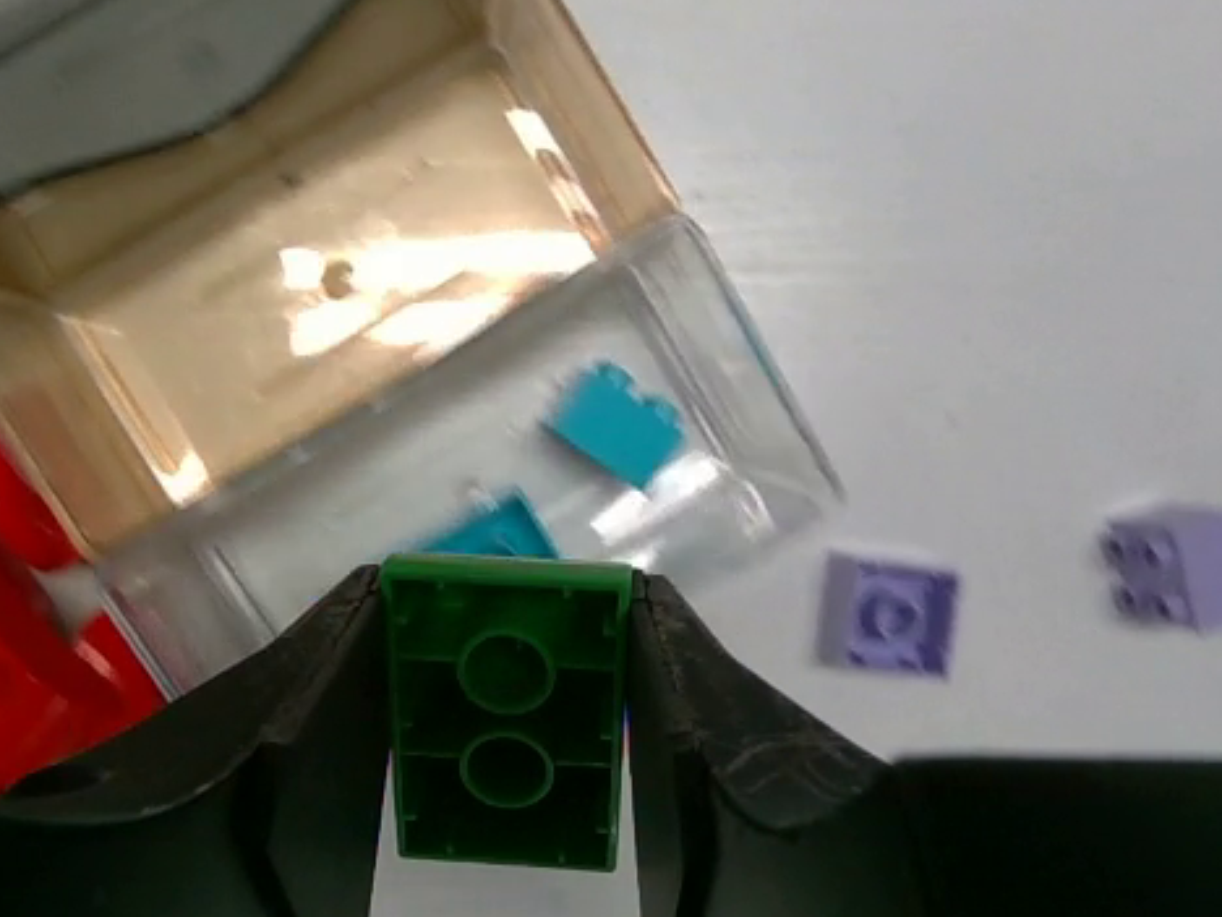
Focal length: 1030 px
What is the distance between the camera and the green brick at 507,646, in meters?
Approximately 0.135 m.
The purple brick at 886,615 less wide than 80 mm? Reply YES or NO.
YES
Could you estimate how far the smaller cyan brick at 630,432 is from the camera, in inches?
10.6 in or so.
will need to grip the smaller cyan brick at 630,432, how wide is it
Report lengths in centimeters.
Probably around 2.1 cm.
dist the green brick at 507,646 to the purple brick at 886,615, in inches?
Estimated: 7.5 in.
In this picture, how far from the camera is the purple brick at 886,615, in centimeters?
29.4 cm.
